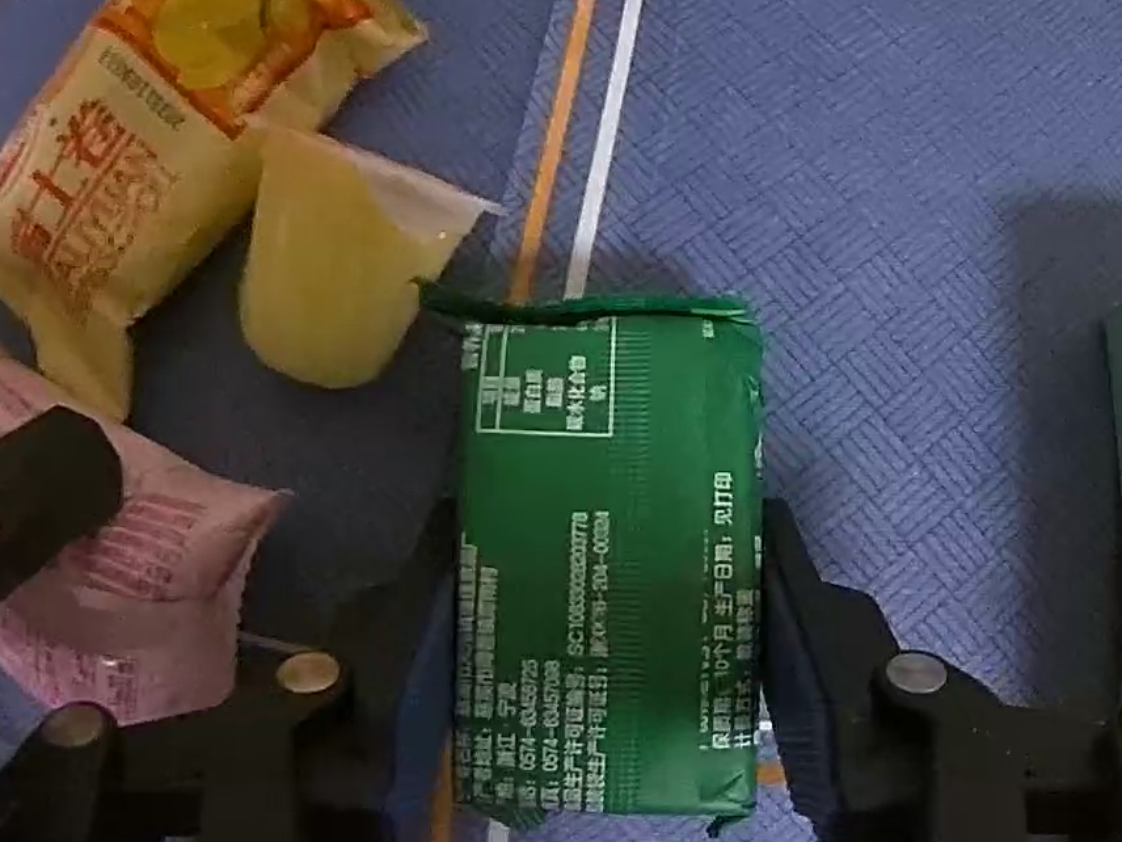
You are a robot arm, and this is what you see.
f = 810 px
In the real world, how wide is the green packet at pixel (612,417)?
3.8 centimetres
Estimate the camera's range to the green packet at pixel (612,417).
10.5 centimetres
